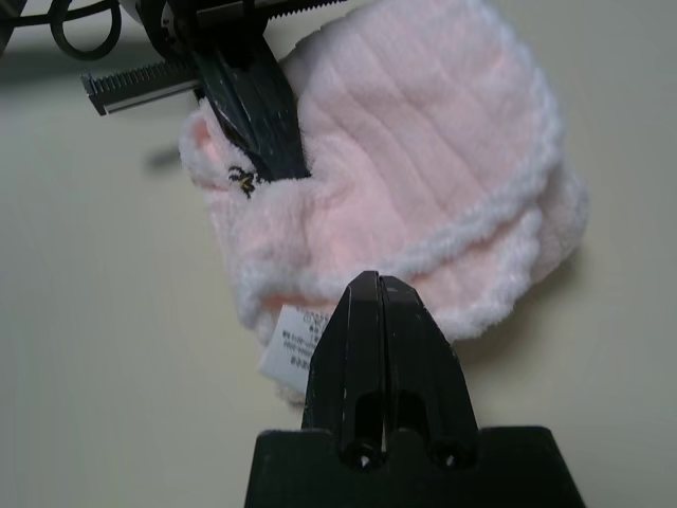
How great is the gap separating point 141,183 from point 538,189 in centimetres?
18.3

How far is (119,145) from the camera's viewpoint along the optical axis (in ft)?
0.750

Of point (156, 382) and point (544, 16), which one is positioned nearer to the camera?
point (156, 382)

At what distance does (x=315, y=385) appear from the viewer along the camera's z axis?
0.082 metres

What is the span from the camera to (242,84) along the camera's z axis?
0.584 ft

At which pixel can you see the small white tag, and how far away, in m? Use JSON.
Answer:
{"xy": [289, 349], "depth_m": 0.125}

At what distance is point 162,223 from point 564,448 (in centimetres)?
18.5

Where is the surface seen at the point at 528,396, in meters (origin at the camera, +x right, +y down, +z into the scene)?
(0.069, 0.050, 0.146)

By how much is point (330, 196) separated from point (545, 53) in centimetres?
19.6

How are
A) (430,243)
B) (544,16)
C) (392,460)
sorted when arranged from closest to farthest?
(392,460) → (430,243) → (544,16)

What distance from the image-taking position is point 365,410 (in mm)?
78

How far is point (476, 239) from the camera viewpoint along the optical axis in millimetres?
125

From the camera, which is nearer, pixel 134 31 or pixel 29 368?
pixel 29 368

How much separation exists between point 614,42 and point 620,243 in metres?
0.159

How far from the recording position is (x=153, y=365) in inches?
6.26

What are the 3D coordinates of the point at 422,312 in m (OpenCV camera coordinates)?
(0.021, 0.014, 0.098)

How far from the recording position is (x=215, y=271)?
0.181 metres

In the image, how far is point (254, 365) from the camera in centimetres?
15.7
